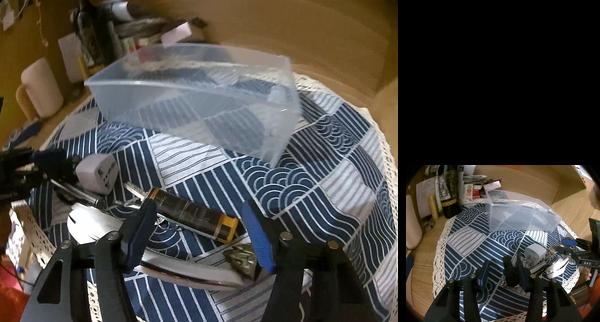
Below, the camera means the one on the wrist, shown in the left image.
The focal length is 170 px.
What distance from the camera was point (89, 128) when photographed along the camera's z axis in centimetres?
22.9

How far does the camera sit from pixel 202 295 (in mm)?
99

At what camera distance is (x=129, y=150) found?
0.193 m

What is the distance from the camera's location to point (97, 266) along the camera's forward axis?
50 mm

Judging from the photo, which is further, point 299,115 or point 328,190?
point 328,190

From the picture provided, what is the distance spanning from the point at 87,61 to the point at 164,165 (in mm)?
312

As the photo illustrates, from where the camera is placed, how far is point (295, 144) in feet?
0.615

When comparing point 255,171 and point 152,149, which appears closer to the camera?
point 255,171

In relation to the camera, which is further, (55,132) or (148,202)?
(55,132)

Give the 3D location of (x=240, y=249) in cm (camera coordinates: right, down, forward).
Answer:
(3.0, 6.4, 10.7)

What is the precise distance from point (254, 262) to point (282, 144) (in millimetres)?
105

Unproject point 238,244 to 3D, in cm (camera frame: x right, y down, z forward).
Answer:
(3.3, 6.9, 12.5)

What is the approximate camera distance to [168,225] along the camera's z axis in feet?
0.452

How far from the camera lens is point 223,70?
29.0cm

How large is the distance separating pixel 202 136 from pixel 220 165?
0.038m

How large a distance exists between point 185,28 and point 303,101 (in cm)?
26.6

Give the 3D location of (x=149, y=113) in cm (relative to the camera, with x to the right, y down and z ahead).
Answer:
(-5.8, -5.5, 18.6)

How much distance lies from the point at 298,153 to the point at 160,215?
0.168 m

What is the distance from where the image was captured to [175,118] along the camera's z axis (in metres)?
0.176

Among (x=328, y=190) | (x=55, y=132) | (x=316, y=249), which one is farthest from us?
(x=55, y=132)

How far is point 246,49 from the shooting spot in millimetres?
215

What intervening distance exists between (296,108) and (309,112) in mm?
162

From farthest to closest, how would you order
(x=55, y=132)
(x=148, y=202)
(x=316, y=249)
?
(x=55, y=132), (x=148, y=202), (x=316, y=249)
